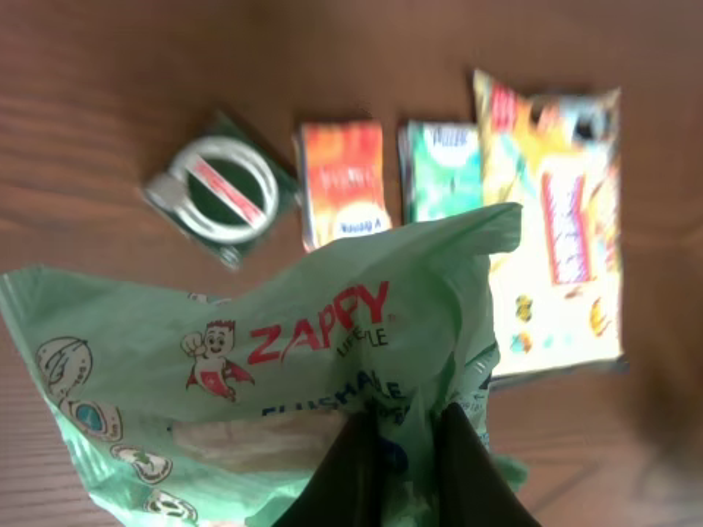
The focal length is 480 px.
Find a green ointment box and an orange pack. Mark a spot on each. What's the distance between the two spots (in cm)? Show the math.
Green ointment box: pixel (224, 191), depth ≈ 26.0 cm
Orange pack: pixel (339, 147), depth ≈ 28.1 cm
Offset in the image plane ≈ 6.7 cm
Depth offset = 28.1 − 26.0 = 2.1 cm
Total distance = √(offset in the image plane² + depth offset²) = √(6.7² + 2.1²) = 7.0 cm
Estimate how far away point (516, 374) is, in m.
0.333
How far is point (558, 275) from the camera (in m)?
0.330
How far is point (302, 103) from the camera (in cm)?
30.2
